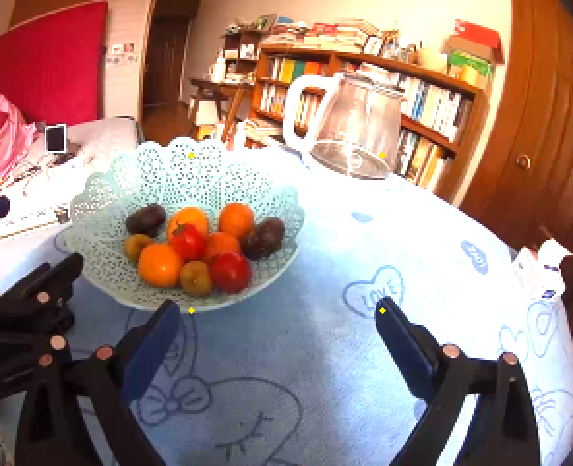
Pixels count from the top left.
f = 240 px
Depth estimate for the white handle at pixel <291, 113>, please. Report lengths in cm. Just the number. 36.1
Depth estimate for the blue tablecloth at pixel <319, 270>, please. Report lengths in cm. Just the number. 23.4
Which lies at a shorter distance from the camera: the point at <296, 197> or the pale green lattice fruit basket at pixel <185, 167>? point at <296, 197>
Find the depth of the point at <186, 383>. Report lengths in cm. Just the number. 12.7
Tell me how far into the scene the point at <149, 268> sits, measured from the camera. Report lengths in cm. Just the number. 16.4
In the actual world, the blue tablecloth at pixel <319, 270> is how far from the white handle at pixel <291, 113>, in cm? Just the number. 26.3
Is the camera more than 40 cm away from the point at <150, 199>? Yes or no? no
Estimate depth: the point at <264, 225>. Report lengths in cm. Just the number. 19.9
